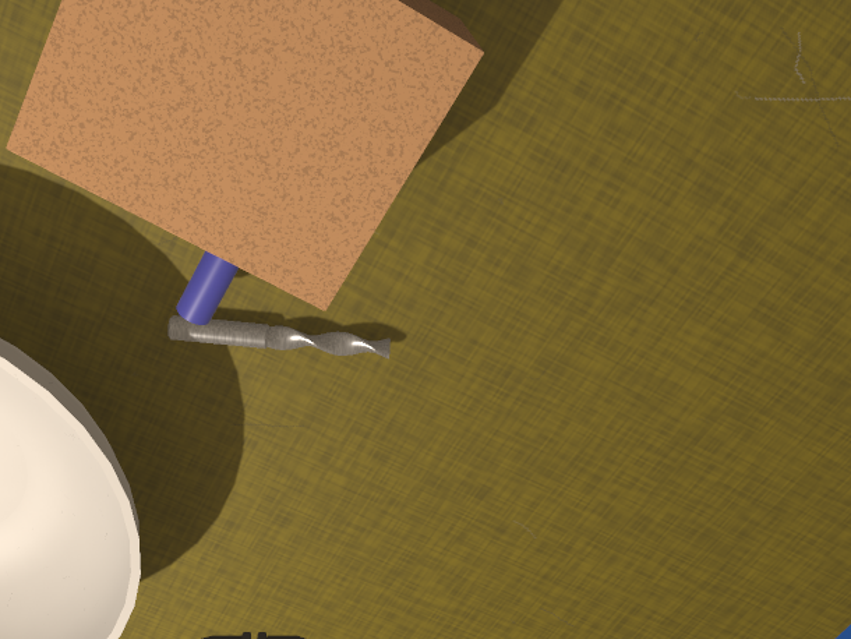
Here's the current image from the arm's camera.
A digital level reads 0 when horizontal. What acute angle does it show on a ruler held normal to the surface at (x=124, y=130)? 90 degrees
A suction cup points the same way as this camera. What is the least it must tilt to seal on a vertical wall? 63 degrees
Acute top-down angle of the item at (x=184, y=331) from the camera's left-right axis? 8 degrees
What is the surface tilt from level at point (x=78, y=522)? 30 degrees
